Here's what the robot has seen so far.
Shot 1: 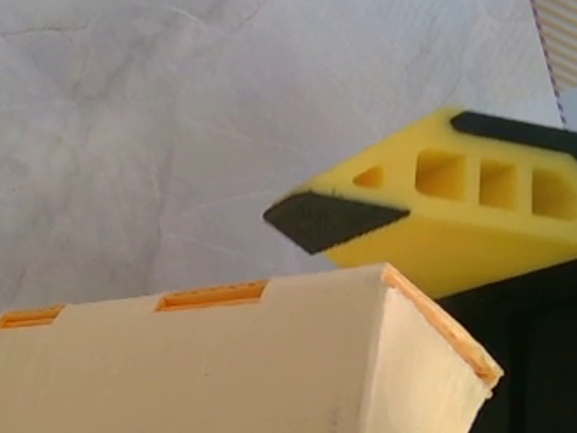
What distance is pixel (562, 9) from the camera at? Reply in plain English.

Roughly 62.6 cm from the viewpoint.

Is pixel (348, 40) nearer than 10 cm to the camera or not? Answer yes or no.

No.

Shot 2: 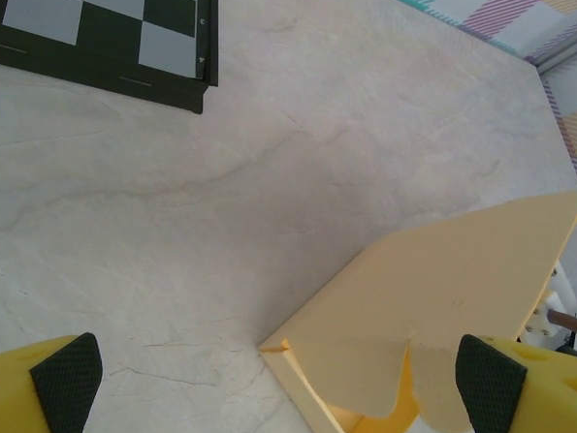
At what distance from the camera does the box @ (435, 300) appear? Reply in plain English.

It's about 20.6 cm away.

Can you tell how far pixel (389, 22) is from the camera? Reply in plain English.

It's roughly 53.0 cm from the lens.

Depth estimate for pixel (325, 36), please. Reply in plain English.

44.6 cm from the camera.

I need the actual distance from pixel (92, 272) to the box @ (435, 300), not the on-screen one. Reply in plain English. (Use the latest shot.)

Around 20.8 cm.

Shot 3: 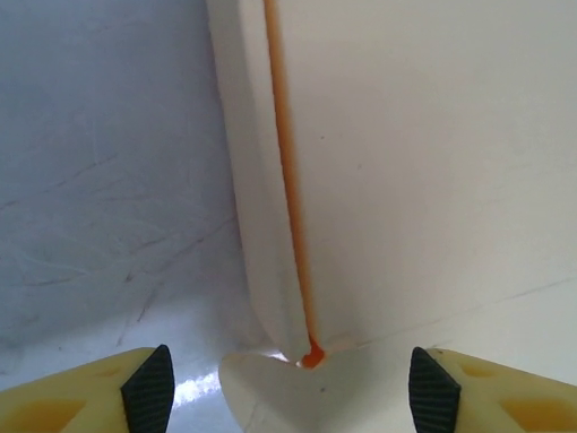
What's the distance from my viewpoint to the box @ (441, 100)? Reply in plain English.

Maybe 10.3 cm.

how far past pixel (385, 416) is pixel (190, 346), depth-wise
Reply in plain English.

Just about 2.8 cm.

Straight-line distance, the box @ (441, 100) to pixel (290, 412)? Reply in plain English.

8.0 cm

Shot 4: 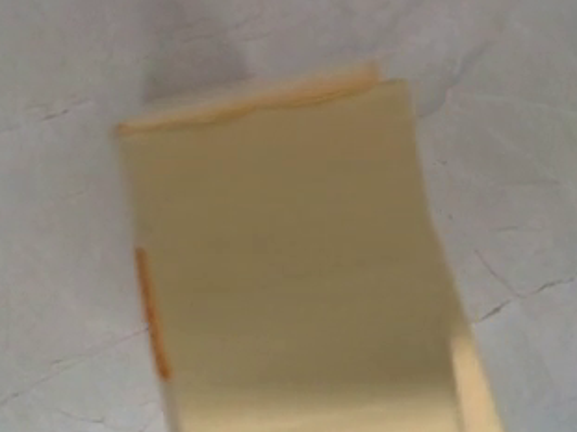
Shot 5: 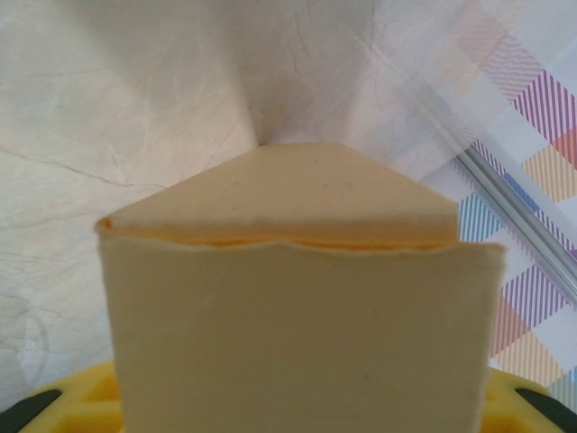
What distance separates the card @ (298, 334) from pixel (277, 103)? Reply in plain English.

About 12.6 cm apart.

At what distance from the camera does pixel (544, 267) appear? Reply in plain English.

67.3 cm or so.

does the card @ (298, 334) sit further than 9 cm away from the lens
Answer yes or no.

No.

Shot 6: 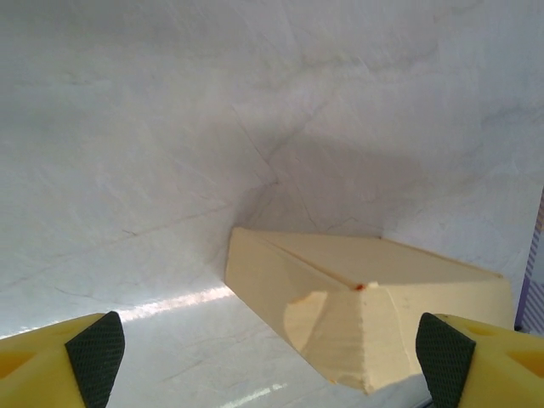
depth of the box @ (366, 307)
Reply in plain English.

Maybe 13.3 cm.

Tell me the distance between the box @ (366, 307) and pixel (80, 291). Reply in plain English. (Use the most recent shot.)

Best guess: 14.4 cm.

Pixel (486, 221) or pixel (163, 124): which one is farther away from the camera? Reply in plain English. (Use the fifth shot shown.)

Pixel (486, 221) is farther.

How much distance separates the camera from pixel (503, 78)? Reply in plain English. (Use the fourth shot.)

Depth: 26.8 cm.

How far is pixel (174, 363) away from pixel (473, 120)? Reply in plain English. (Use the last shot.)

Estimated: 36.3 cm.

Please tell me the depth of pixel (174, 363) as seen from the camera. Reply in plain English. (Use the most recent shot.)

Roughly 21.2 cm from the viewpoint.

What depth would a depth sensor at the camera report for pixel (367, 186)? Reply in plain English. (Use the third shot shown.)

Somewhere near 9.8 cm.

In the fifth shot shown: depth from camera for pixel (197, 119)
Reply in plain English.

About 13.1 cm from the camera.

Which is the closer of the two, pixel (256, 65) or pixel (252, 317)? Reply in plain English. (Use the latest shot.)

Closer: pixel (256, 65)

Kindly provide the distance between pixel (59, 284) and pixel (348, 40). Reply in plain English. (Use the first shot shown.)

About 18.9 cm.

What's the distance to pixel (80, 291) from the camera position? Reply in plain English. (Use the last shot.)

Pixel (80, 291) sits about 17.4 cm away.

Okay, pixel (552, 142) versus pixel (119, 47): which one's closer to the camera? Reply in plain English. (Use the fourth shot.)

Going with pixel (119, 47).

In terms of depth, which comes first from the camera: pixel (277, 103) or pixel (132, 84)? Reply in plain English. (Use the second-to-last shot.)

Pixel (132, 84), by the look of it.

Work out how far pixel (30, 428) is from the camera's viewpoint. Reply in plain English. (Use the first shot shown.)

Roughly 10.3 cm from the viewpoint.

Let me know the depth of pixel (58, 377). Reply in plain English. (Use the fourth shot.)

Approximately 25.2 cm.

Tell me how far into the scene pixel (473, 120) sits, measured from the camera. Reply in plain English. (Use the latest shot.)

Maybe 34.9 cm.

